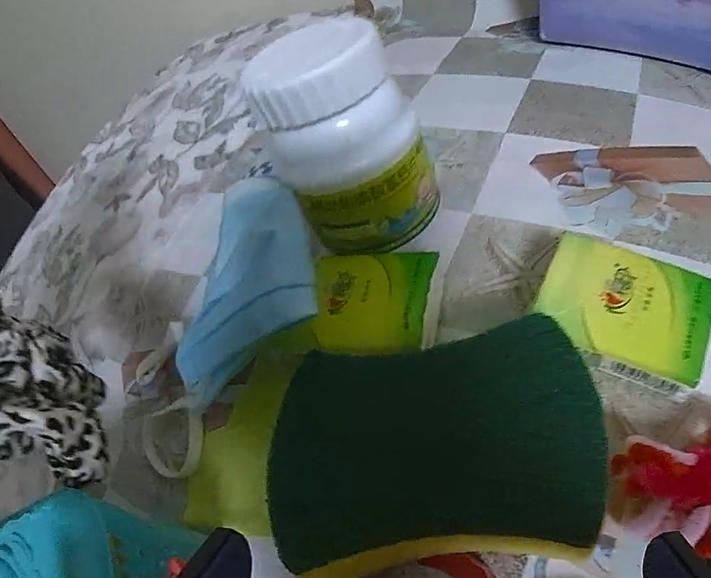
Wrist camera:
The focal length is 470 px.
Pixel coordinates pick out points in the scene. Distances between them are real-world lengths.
The distance separating point [519, 456] and point [187, 348] is roughly 5.4 inches.
Of point [254, 555] and point [632, 48], the one in front from the camera's view is point [254, 555].
The camera is separated from point [187, 348] by 7.3 inches.
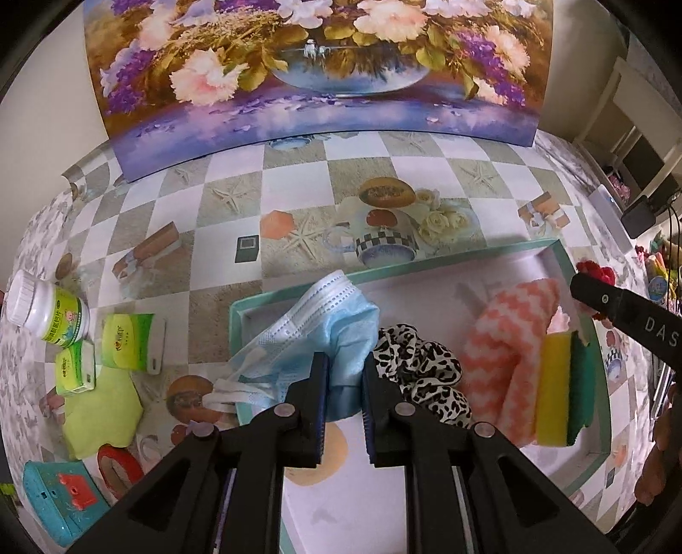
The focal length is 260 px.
The distance separating point [174, 256] and point [289, 198] is roughly 4.8 inches.
Of point [398, 294] and point [289, 198], the one in front from the camera's view is point [398, 294].
The camera is separated from point [292, 129] by 10.0 inches.
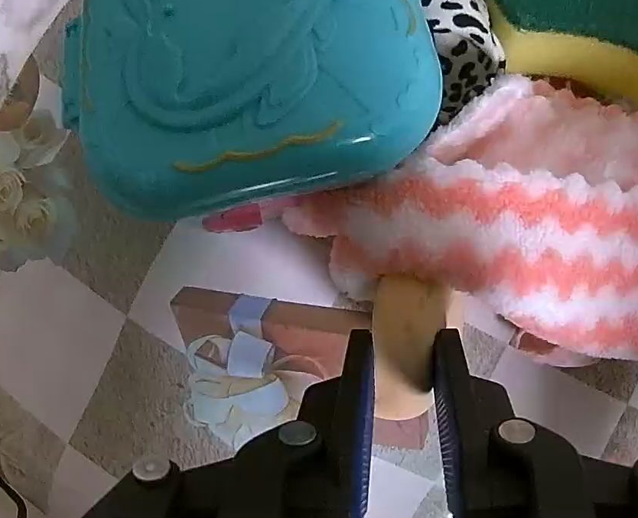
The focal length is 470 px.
The distance separating point [27, 341] and point [431, 487] is roughly 6.9 inches.
Of point [250, 180] and point [590, 158], the one in front from the camera's view is point [250, 180].
The camera is separated from point [462, 75] by 5.0 inches.
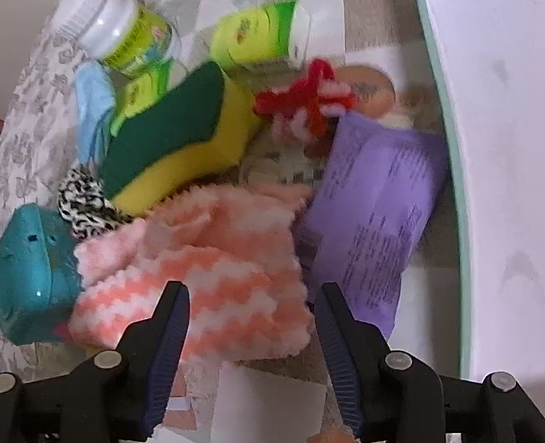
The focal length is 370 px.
The distance separating point [63, 269] and point [433, 51] is roughly 8.9 inches.
Of point [371, 186] and point [63, 269], the one in front from the camera's view is point [371, 186].
The camera is separated from point [433, 51] by 5.4 inches.
